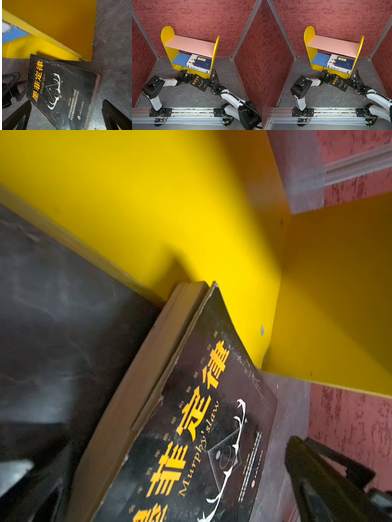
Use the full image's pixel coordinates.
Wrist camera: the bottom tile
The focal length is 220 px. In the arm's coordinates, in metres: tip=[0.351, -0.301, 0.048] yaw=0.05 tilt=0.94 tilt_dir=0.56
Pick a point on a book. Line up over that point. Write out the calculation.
Book: at (192, 436)
Where the gripper would land: (164, 444)
Gap right in the image ~ 0.023 m
Gap up in the image ~ -0.006 m (measured in the arm's xy plane; from this camera angle, the point appears above the landing spot)
Image right, in the arm's axes = (cos(yaw), sin(yaw)) = (cos(0.05), sin(0.05)) = (0.999, 0.050)
Image up, in the arm's axes = (-sin(yaw), cos(yaw)) = (-0.050, 0.999)
Move = gap right * image right + gap up * image up = 0.023 * (0.999, 0.050) + (-0.006) * (-0.050, 0.999) = (0.023, -0.005) m
New position = tip + move = (0.351, -0.301) + (0.023, -0.005) = (0.374, -0.306) m
Distance to move = sqrt(0.023**2 + (-0.005)**2) = 0.024 m
Already lined up (within 0.02 m)? 0.024 >= 0.02, so no
